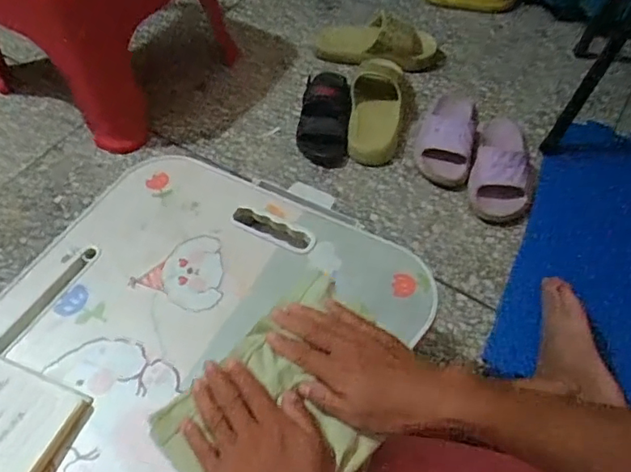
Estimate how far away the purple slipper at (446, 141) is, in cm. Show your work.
Edge pixels: (454, 94), (438, 185)
Physical span across the view ~ 15.6 cm
Span in the image = sqrt((454 - 438)**2 + (185 - 94)**2) = 92 px
Focal length ~ 530 px
Distance = focal length * physical span / span in the image = 530 * 15.6 / 92 = 89.9 cm
